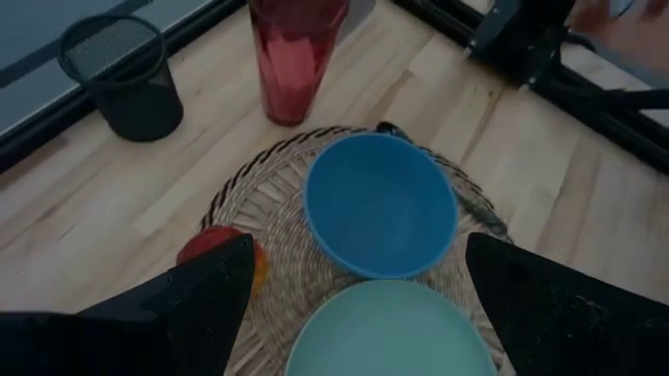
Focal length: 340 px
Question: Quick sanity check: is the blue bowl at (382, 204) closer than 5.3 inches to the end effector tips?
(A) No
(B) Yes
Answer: (A) No

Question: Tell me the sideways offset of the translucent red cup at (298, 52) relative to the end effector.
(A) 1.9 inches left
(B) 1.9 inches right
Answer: (A) 1.9 inches left

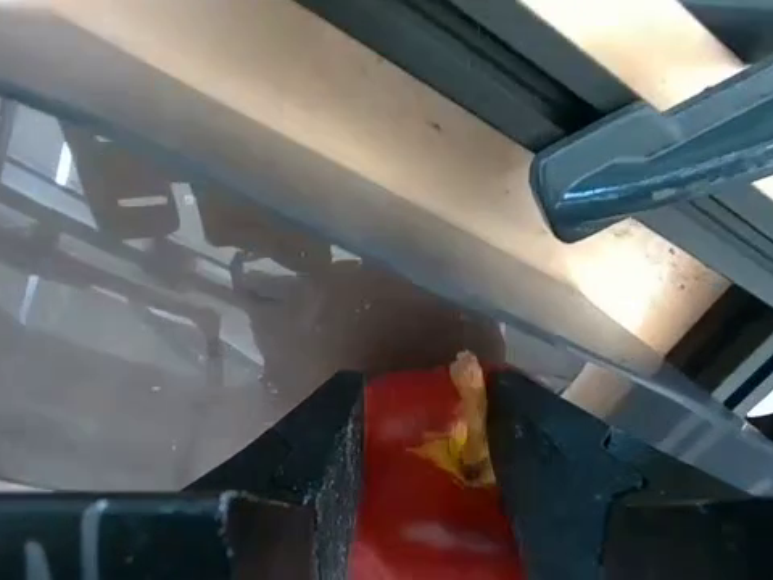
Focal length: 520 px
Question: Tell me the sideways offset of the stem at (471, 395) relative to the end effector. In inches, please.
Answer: 0.3 inches right

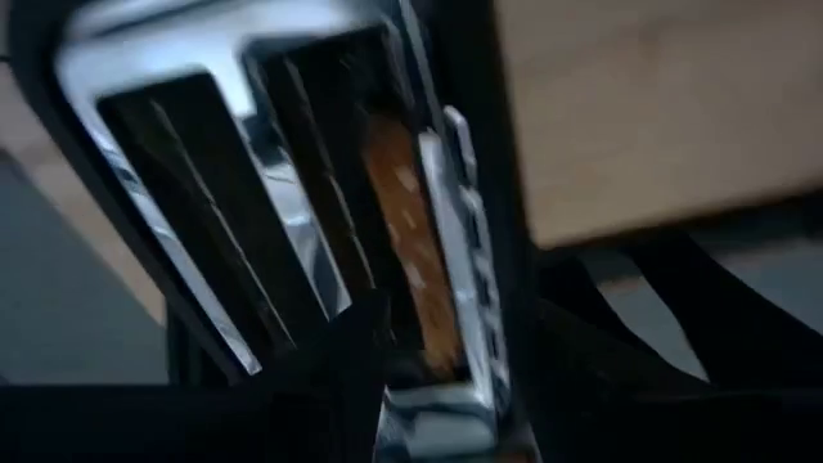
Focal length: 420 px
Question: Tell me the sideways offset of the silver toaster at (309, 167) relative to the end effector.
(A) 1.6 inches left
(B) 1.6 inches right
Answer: (A) 1.6 inches left

